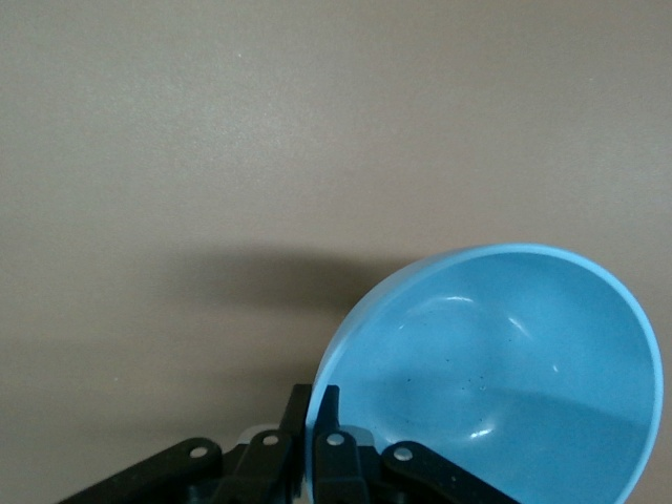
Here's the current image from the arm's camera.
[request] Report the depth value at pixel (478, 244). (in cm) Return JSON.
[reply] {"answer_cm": 23.7}
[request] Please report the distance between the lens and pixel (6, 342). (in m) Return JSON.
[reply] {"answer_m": 0.214}
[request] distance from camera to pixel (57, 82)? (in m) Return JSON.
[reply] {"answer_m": 0.199}
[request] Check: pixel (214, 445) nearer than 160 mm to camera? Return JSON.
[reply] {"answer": true}
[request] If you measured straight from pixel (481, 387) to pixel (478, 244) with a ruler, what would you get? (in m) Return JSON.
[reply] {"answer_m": 0.088}
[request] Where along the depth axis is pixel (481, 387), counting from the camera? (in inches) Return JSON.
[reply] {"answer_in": 7.2}
